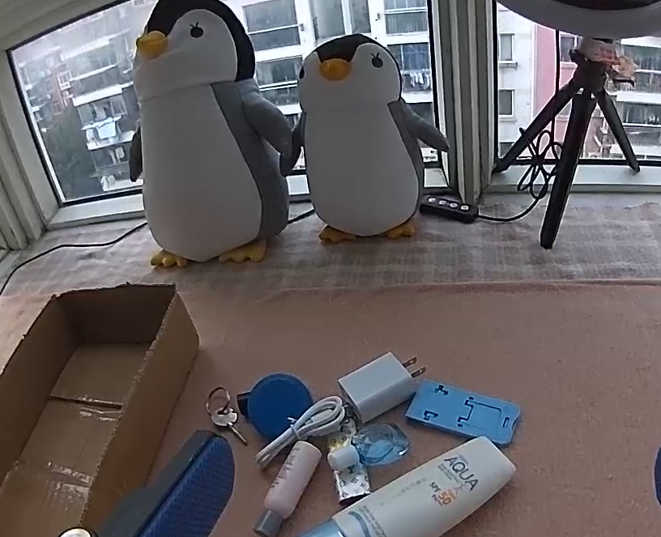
Prompt: Distance between the white charger plug at pixel (373, 381) and the blue round case at pixel (278, 401) please
Response: 2.8 in

Prompt: Is pixel (36, 82) farther from the camera than the blue round case at pixel (278, 401)?
Response: yes

Prompt: which one is more distant the small pink bottle at pixel (287, 482) or the empty cardboard box at pixel (67, 418)
Response: the empty cardboard box

